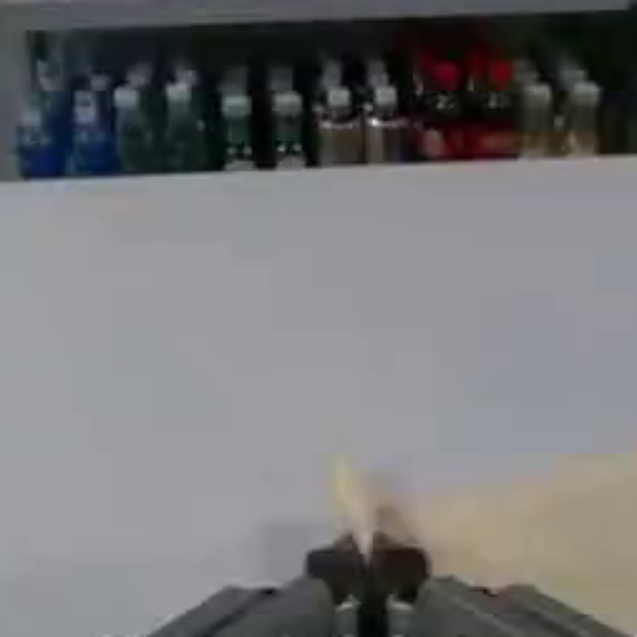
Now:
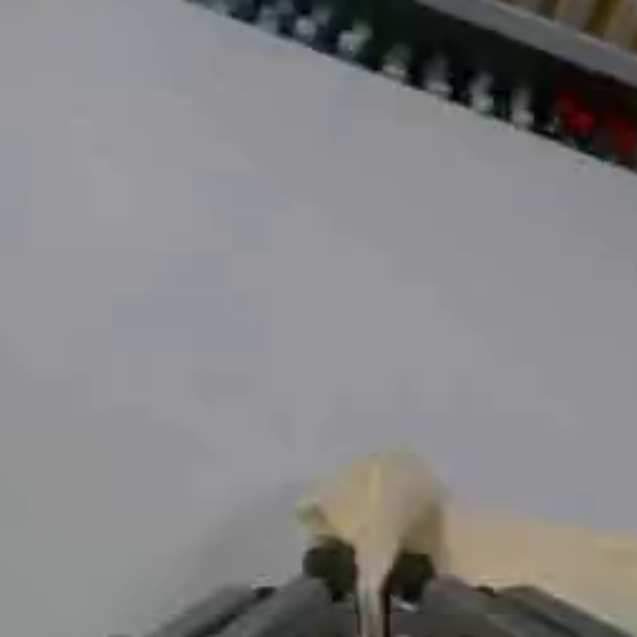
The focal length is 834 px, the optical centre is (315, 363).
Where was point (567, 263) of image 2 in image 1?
[481, 380]
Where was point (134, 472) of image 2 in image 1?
out of view
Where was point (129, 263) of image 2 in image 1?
out of view
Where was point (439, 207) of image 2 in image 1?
[285, 378]
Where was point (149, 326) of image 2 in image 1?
out of view
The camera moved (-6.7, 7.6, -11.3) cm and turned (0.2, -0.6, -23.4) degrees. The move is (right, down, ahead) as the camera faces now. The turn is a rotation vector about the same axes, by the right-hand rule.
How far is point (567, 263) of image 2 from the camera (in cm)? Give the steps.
Same point in image 1: (481, 380)
Lens distortion: small
With the camera's turn undone = (481, 380) rotated by (-0.2, 0.6, 23.4) degrees = (469, 449)
Disparity in y = 449 - 263 = 186 px
Pixels from centre = 449 - 363 = 86 px
Depth = (focal length * move down - pixels from centre * move ahead) / disparity = (834 * 7.6 - 86 * (-11.3)) / 186 = (6338.4 - (-971.8)) / 186 = 7310.2 / 186 = 39.3 cm
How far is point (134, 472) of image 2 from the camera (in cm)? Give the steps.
Same point in image 1: out of view, so can't triangulate
Depth by eye ~ 22.0 cm
